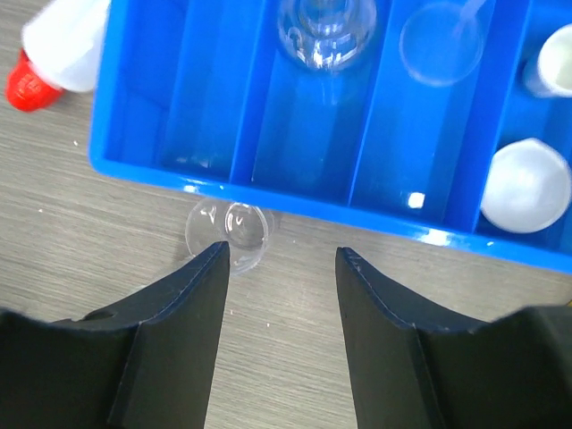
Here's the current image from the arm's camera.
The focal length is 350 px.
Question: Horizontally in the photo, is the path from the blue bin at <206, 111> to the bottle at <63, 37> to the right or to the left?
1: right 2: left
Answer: 2

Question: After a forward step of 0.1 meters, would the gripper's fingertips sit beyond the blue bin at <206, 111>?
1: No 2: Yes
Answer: 1

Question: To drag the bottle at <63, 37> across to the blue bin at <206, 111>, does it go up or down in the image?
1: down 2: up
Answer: 1

